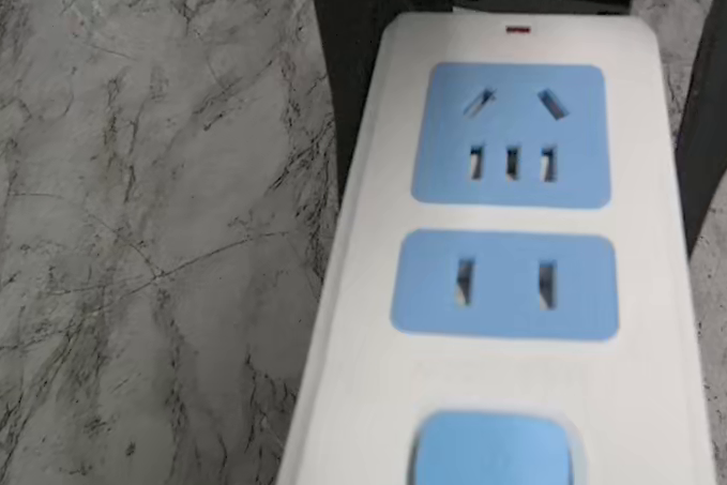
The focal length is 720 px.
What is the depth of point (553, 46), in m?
0.142
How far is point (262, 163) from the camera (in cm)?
47.7
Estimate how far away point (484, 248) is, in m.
0.116
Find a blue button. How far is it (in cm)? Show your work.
Pixel: (491, 466)
Edge pixels: (412, 464), (570, 475)
Span in pixels = sqrt((570 - 412)**2 + (475 - 464)**2) = 158 px
Actual span ~ 2.0 cm
Depth = focal length * actual span / span in pixels = 720 * 2.0 / 158 = 9.1 cm
